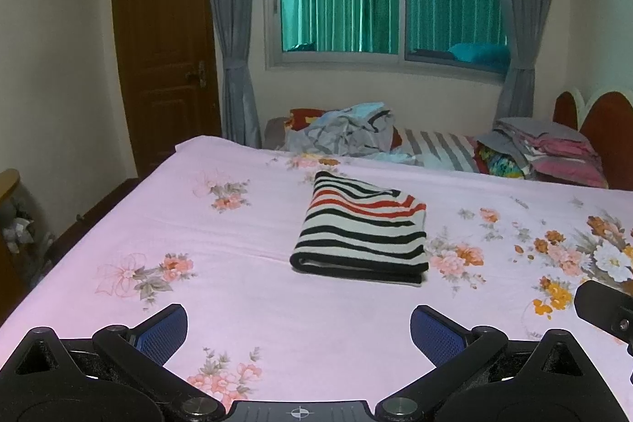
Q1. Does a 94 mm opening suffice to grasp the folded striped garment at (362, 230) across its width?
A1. No

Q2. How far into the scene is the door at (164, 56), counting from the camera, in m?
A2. About 1.992 m

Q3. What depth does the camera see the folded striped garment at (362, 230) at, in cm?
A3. About 61.6 cm

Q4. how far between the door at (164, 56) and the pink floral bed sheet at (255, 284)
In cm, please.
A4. About 210.2 cm

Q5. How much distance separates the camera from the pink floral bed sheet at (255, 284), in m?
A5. About 0.551 m

